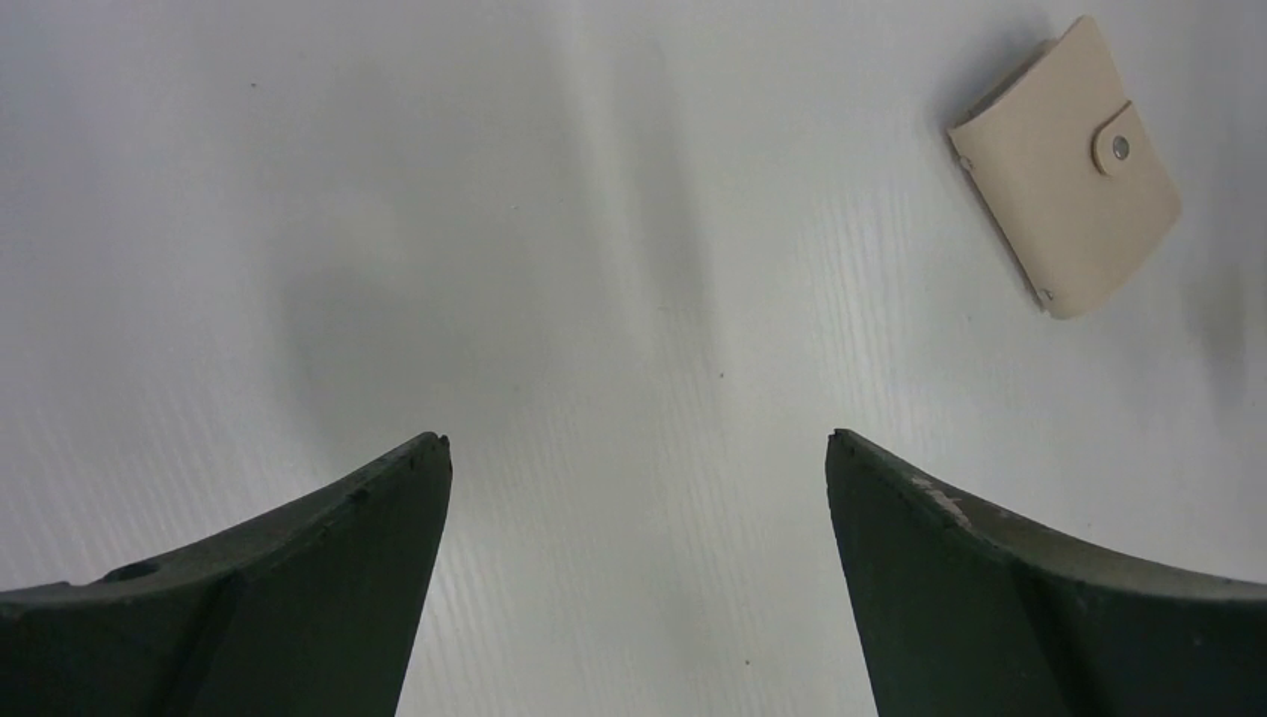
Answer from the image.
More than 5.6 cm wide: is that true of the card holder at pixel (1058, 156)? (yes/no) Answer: yes
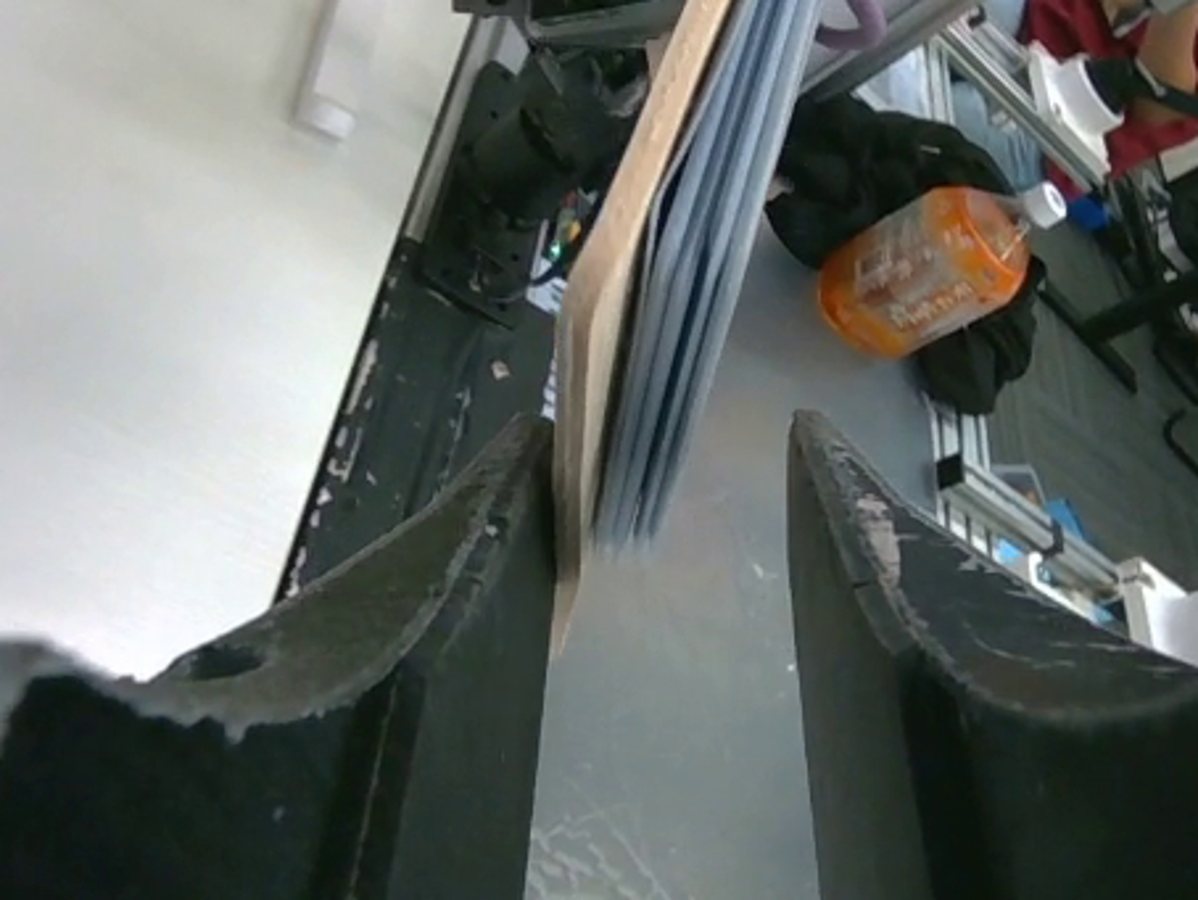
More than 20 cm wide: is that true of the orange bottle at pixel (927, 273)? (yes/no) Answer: no
